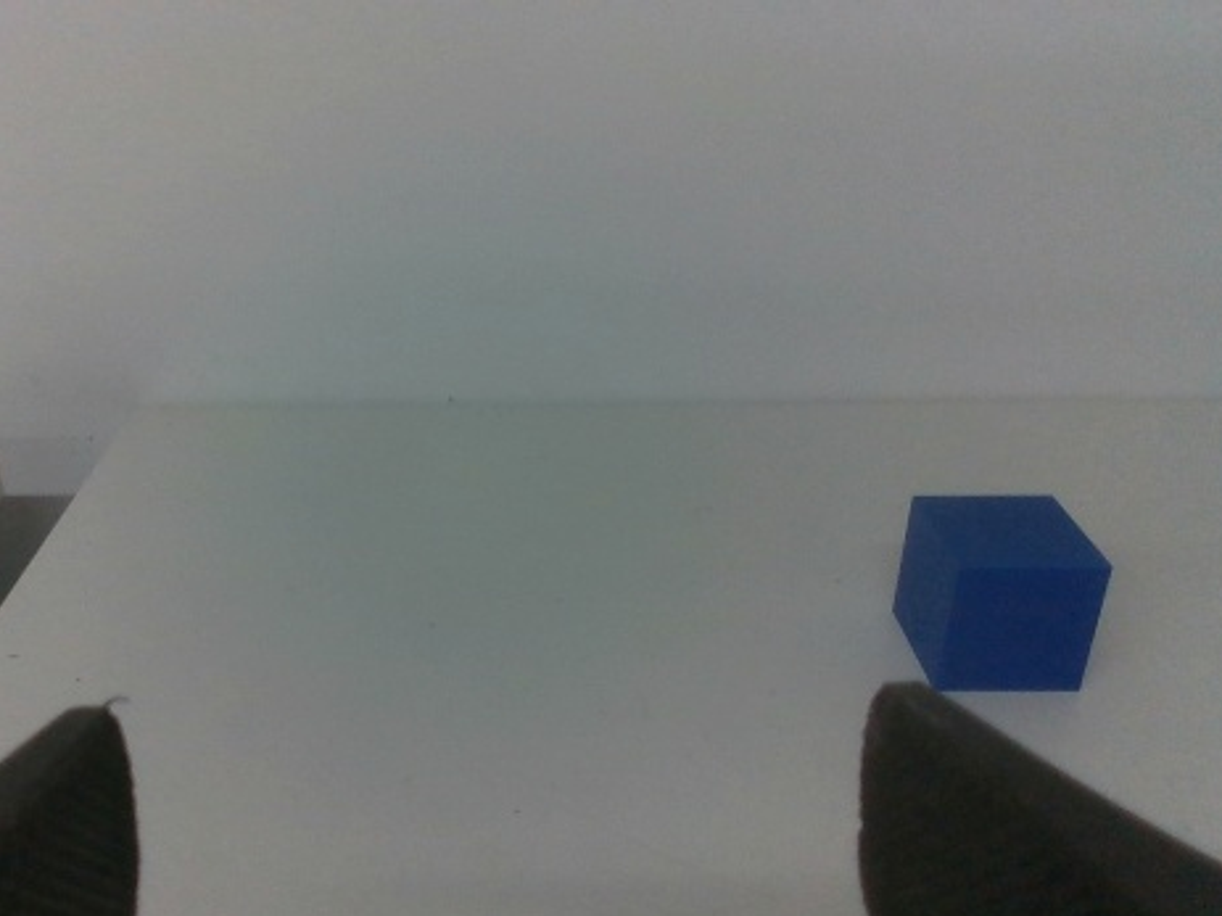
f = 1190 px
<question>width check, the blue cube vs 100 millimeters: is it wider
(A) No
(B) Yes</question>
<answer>A</answer>
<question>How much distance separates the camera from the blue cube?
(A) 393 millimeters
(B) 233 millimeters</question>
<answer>A</answer>
